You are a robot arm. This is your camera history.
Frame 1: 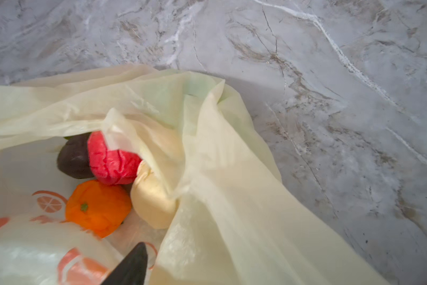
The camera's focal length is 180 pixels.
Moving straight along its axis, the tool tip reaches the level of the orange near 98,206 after 91mm.
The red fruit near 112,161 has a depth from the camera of 200mm.
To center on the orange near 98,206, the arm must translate left.
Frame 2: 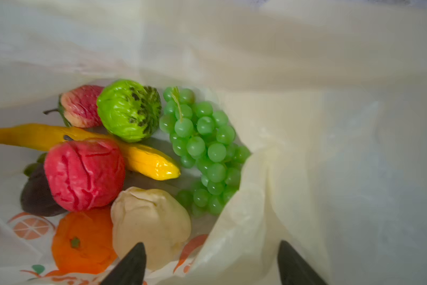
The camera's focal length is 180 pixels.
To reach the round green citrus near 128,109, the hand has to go left.
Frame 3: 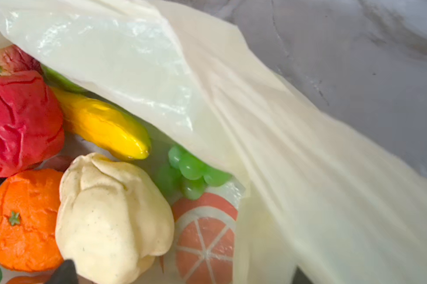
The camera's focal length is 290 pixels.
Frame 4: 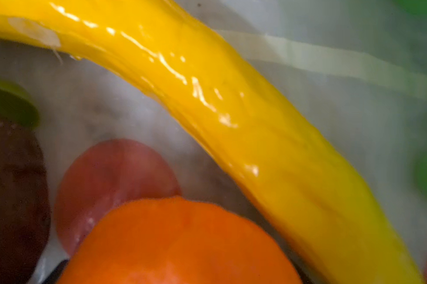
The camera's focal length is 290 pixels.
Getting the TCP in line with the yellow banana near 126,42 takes 13mm left and 69mm up.
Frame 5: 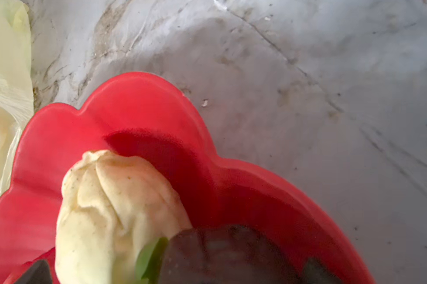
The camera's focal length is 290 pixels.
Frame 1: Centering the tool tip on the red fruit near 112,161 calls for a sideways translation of 113mm left.
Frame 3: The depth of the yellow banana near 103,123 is 213mm.
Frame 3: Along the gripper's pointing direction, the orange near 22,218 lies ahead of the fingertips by 82mm.
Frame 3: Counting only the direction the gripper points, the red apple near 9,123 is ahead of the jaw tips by 102mm.
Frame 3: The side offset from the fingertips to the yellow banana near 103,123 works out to 55mm left.
